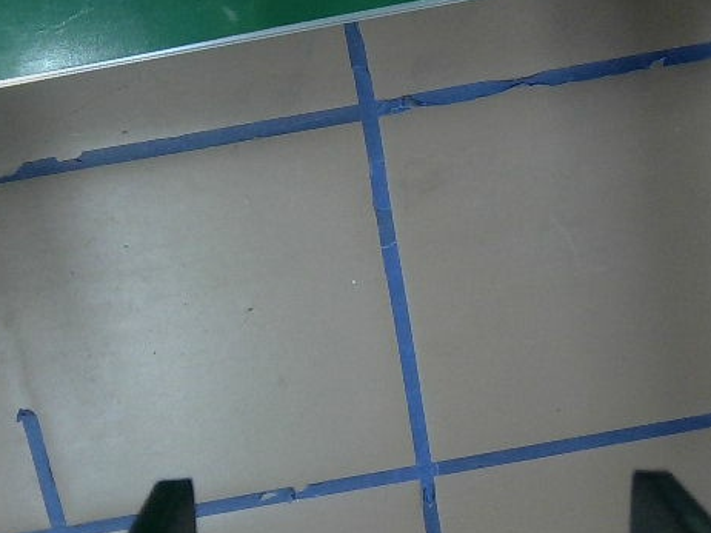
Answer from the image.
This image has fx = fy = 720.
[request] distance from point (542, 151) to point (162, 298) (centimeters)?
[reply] 25.4 centimeters
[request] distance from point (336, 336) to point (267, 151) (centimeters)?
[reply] 12.5 centimeters
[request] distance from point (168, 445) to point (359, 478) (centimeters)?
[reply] 12.7 centimeters
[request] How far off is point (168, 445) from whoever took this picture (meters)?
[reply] 0.474 meters
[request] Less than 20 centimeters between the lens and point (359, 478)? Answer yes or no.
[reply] No
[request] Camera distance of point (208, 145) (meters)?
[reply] 0.430 meters
